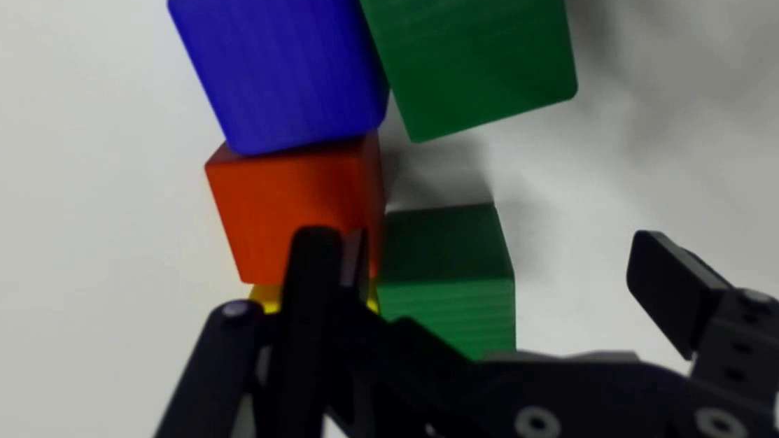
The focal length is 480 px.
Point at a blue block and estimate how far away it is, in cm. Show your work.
Pixel: (269, 19)
Edges: (199, 76), (368, 34)
Size in the image = sqrt((368 - 199)^2 + (76 - 34)^2) = 174 px
True size: about 4.9 cm
Distance = focal length * true size / size in the image = 480 * 4.9 / 174 = 13.5 cm
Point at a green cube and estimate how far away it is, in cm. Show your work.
Pixel: (446, 271)
Edges: (377, 291), (513, 278)
Size in the image = sqrt((513 - 377)^2 + (291 - 278)^2) = 137 px
True size: about 4.9 cm
Distance = focal length * true size / size in the image = 480 * 4.9 / 137 = 17.2 cm
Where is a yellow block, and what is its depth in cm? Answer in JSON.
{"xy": [269, 292], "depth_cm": 18.2}
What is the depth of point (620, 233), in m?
0.220
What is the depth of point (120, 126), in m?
0.199
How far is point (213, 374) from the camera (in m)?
0.086
